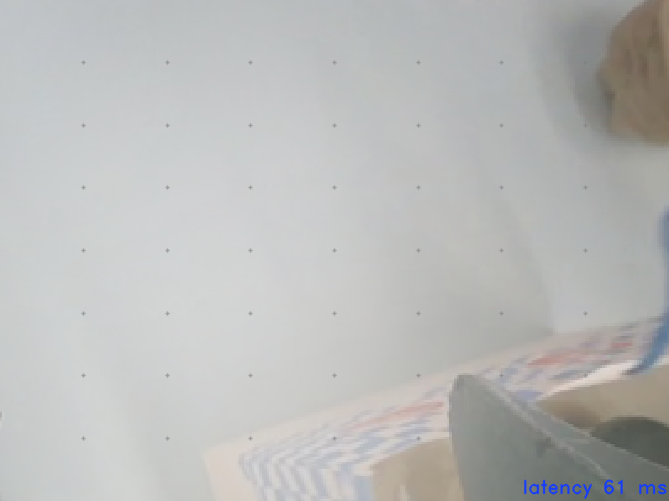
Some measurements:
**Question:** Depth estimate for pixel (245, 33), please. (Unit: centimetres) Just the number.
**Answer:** 55.7

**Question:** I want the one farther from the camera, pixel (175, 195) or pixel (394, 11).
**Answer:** pixel (394, 11)

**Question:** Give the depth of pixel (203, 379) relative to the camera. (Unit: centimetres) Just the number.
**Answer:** 49.4

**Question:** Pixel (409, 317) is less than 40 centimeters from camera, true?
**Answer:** no

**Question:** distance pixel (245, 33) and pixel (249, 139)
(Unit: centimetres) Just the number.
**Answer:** 7.8

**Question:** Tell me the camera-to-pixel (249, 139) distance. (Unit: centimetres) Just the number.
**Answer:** 54.0

